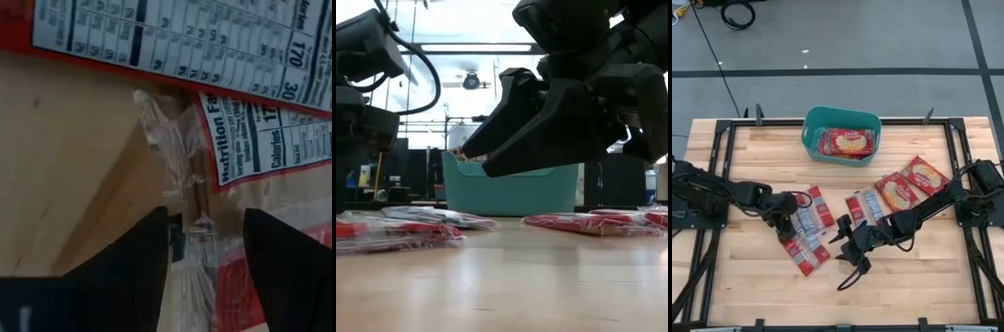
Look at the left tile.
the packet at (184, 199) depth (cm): 11
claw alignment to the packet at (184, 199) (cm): left: 1; up: 1
